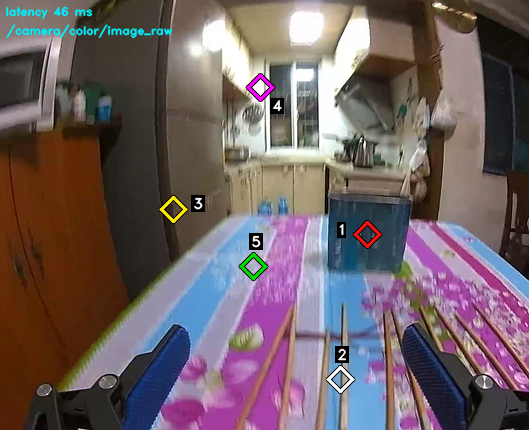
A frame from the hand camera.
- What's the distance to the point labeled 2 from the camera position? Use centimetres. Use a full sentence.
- The point labeled 2 has a depth from the camera of 23.1 centimetres.
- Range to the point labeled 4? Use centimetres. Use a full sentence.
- The point labeled 4 is at a depth of 344.7 centimetres.
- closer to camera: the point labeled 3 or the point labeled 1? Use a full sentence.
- Of the point labeled 3 and the point labeled 1, the one in front from the camera's view is the point labeled 1.
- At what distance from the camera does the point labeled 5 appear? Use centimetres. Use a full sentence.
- Judging by eye, the point labeled 5 is 51.2 centimetres from the camera.
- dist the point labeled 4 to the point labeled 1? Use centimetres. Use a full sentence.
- The distance of the point labeled 4 from the point labeled 1 is about 355.0 centimetres.
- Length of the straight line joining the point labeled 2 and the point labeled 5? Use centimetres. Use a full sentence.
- The point labeled 2 and the point labeled 5 are 30.7 centimetres apart.
